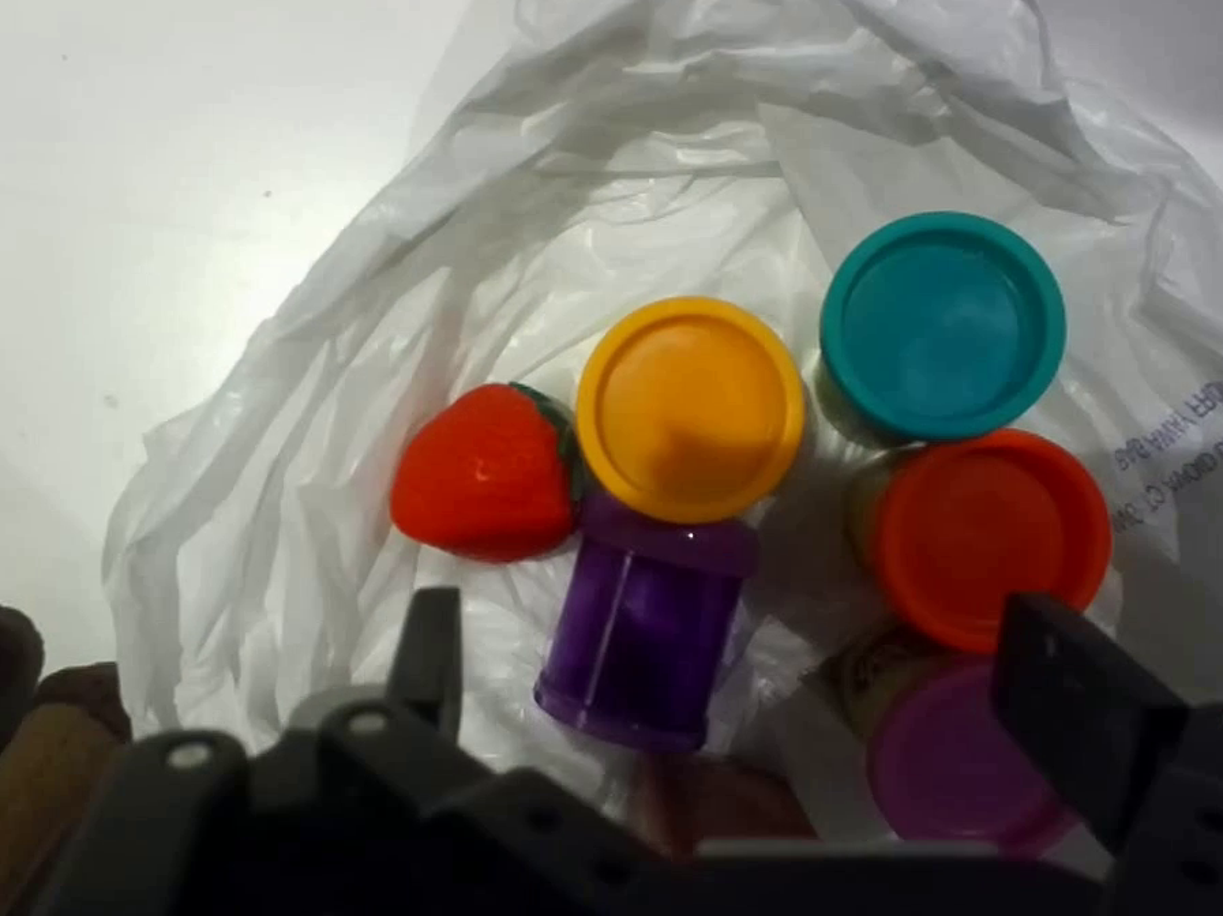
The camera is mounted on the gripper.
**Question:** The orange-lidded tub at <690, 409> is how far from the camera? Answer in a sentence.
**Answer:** It's roughly 22.7 centimeters from the lens.

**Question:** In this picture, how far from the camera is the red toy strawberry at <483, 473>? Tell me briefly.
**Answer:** Somewhere near 24.1 centimeters.

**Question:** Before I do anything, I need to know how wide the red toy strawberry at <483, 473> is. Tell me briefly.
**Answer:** Somewhere near 4.3 centimeters.

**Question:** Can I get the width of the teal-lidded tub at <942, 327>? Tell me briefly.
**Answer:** Roughly 5.3 centimeters.

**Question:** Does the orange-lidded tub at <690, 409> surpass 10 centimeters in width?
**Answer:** no

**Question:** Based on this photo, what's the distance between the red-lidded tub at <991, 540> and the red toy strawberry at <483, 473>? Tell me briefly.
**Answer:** Roughly 11.9 centimeters in a straight line.

